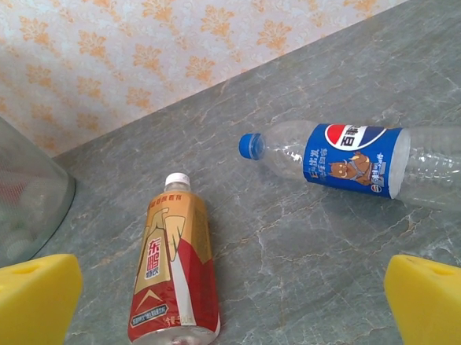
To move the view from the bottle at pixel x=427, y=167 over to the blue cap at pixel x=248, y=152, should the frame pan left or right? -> left
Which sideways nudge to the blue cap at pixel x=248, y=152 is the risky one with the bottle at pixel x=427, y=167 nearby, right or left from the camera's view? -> right
